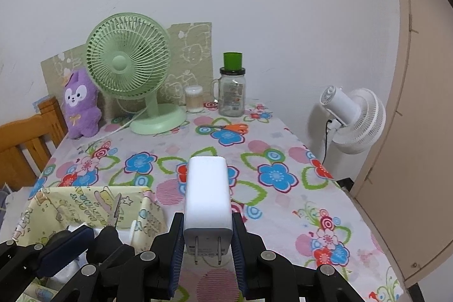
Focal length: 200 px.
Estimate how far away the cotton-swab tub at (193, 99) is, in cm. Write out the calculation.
Actual size ≈ 8.7 cm
Opposite edges: (193, 85), (195, 113)
Size in pixels = √((195 − 193)² + (113 − 85)²) = 28 px
Distance = focal length × actual size ÷ size in pixels = 200 × 8.7 ÷ 28 = 62.1 cm
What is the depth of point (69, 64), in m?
0.461
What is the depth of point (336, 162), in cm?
102.6
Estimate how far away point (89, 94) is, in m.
0.481
